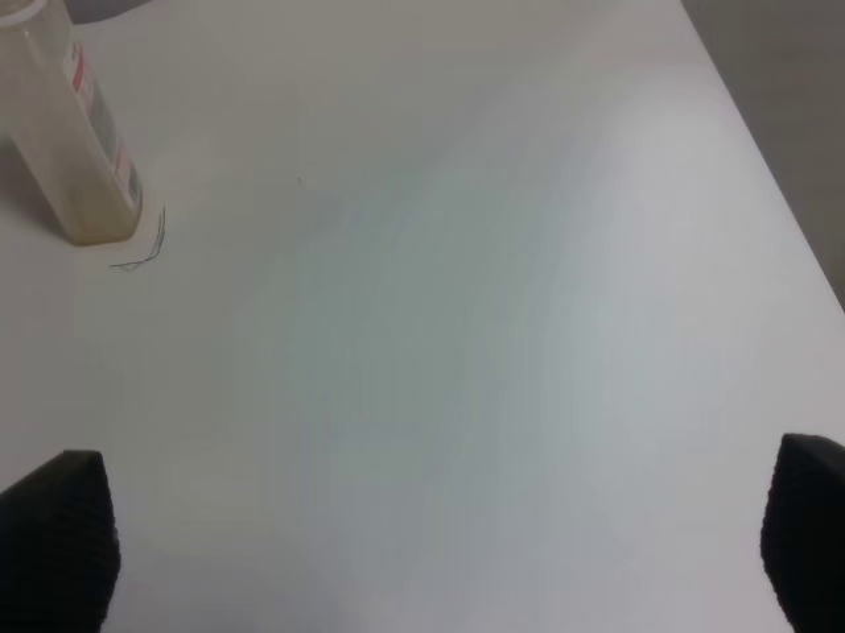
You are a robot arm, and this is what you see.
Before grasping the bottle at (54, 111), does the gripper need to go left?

Yes

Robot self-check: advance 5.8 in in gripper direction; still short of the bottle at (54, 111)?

Yes

